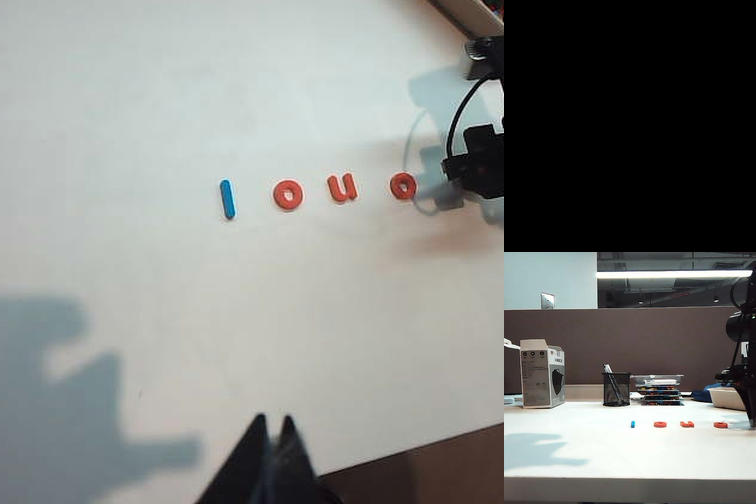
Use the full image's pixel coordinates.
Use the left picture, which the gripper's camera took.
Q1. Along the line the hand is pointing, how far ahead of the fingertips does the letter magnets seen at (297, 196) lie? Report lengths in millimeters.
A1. 347 mm along the approach axis.

